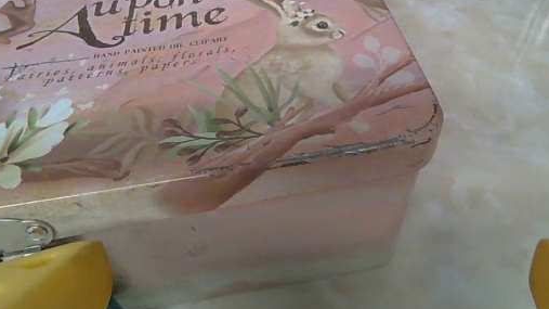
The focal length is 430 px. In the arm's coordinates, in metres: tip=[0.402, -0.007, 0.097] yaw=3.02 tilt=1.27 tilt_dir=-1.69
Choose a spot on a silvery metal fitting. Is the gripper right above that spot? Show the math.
Silvery metal fitting: at (12, 236)
Spot straight below the gripper: (322, 263)
Gap right in the picture ≈ -0.081 m
Gap up in the picture ≈ 0.013 m
Picture right, in the arm's axes = (cos(yaw), sin(yaw)) = (cos(3.02), sin(3.02)) = (-0.993, 0.121)
Picture up, in the arm's axes = (-sin(yaw), cos(yaw)) = (-0.121, -0.993)
Move = gap right × picture right + gap up × picture up = -0.081 × (-0.993, 0.121) + 0.013 × (-0.121, -0.993) = (0.079, -0.023) m
Target = tip + move = (0.402, -0.007) + (0.079, -0.023) = (0.481, -0.030) m
Distance to move = √(0.079² + (-0.023)²) = 0.082 m
Lined up (within 0.02 m)? 0.082 ≥ 0.02, so no
